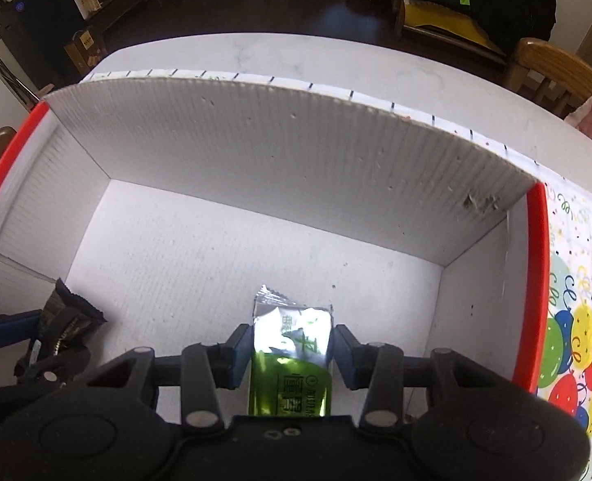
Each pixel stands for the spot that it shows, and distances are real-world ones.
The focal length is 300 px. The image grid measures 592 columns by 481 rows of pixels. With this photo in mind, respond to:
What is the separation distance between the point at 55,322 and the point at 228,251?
12.3 cm

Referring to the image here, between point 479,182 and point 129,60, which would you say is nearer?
point 479,182

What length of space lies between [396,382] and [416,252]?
0.412 ft

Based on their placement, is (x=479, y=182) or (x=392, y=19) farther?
(x=392, y=19)

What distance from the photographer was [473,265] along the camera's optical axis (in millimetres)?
139

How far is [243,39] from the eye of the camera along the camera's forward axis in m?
0.297

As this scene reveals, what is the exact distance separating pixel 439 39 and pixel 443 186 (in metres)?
1.851

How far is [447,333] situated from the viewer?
0.145m

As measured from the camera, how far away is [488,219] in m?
0.124

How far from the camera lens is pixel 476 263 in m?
0.135

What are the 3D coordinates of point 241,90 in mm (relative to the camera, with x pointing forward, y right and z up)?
(114, -22, 62)

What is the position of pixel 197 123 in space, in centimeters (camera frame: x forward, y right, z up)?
(13.9, -4.9, 5.9)

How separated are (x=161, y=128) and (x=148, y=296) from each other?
0.362 feet

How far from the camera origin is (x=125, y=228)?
20.8cm

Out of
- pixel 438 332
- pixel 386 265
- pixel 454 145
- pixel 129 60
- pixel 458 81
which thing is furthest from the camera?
pixel 129 60

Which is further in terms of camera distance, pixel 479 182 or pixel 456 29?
pixel 456 29

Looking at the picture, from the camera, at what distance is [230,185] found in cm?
18.4

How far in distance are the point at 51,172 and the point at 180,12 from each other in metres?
2.403

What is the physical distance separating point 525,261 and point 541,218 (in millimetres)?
17

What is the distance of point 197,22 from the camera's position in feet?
5.269

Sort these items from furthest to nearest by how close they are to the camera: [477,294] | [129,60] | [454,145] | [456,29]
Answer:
[456,29], [129,60], [477,294], [454,145]

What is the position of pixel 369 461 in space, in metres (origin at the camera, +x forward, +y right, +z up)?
(0.043, 0.013, -0.039)

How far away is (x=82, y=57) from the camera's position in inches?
53.09
